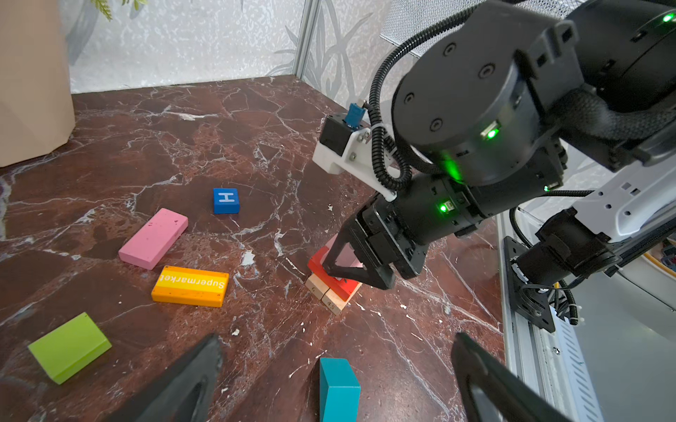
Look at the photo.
Question: Suppose the wrist-camera picture is spun 180 degrees. Of the orange block at column 184, row 286 or the blue cube at column 339, row 384, which ends up closer to the image's top?
Answer: the blue cube

Question: Compared with the right side of the image, does the left side show less or more of the pale pink block at column 153, row 239?
Answer: more

Question: From the camera's view, if the gripper moved a little rightward, would the space between it and the pale pink block at column 153, row 239 get larger or smaller?
Answer: larger

Question: If I tell someone standing where the camera is to look right of the orange block at column 184, row 286 to find the blue cube at column 339, row 384, is that correct advice?
Answer: yes

Question: Turning the picture a quarter turn clockwise, is the blue cube at column 339, row 384 then above or below the orange block at column 184, row 286?
Answer: below

